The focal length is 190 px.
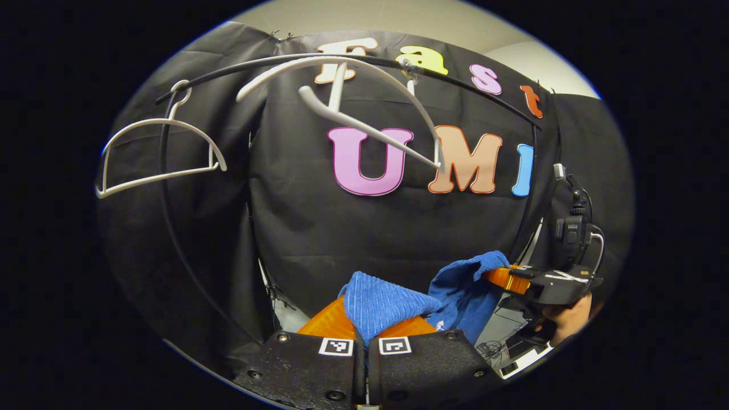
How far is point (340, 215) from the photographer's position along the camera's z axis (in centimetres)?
70.4

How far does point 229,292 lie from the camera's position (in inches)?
21.13

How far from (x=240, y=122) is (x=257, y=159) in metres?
0.188

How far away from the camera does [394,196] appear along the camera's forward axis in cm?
68.7

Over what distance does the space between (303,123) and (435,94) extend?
0.548 meters

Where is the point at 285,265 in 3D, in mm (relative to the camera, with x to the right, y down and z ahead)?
(-365, 303, 744)

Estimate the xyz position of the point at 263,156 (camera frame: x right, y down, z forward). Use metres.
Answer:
(-0.390, -0.226, 0.601)

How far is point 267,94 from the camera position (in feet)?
1.754

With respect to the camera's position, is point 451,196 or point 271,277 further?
point 271,277

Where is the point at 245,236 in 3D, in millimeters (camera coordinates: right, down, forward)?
(-505, 136, 645)

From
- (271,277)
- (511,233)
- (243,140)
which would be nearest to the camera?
(243,140)

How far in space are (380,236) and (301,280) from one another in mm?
454

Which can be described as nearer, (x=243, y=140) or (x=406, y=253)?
(x=243, y=140)

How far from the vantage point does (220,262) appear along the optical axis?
0.506 metres

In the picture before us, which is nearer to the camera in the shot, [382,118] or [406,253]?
[382,118]

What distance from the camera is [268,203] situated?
661 mm

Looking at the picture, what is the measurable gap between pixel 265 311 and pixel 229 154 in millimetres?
884

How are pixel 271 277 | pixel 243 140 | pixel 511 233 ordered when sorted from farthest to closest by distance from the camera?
pixel 271 277 → pixel 511 233 → pixel 243 140

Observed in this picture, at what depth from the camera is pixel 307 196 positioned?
2.223 feet

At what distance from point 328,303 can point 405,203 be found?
690 millimetres

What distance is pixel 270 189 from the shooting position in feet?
2.107

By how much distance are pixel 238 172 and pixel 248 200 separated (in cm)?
14.6

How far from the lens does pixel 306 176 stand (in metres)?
0.659
